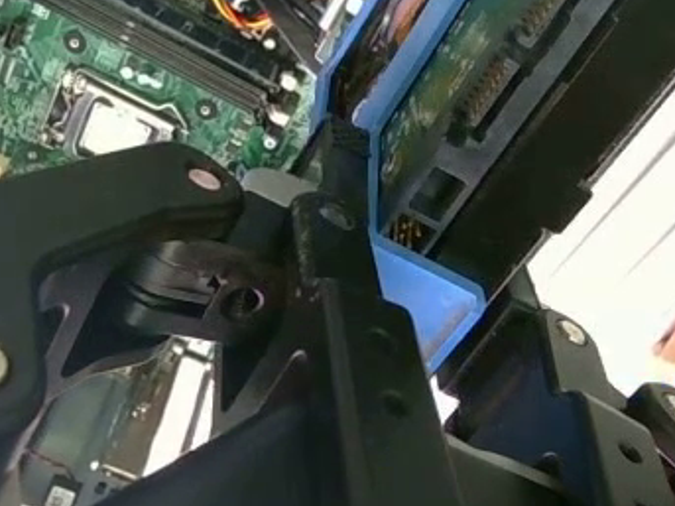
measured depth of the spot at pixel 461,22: 14.2 centimeters.
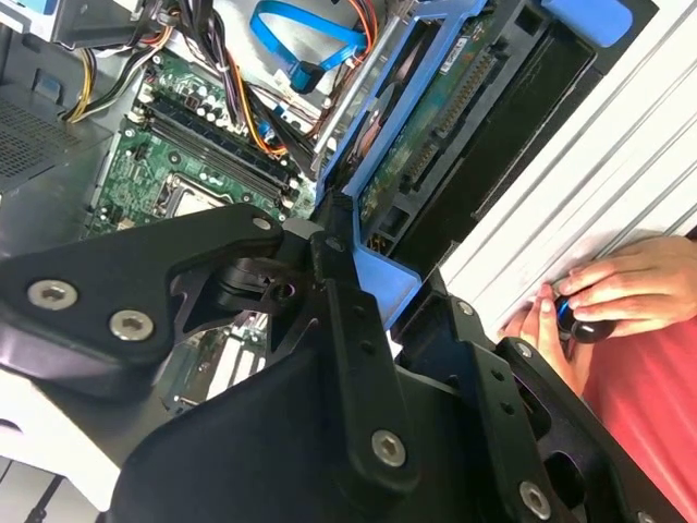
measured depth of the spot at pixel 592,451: 9.3 centimeters.
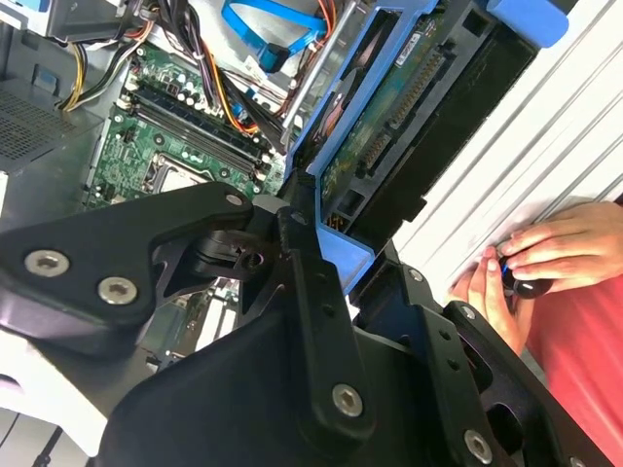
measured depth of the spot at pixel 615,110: 40.4 centimeters.
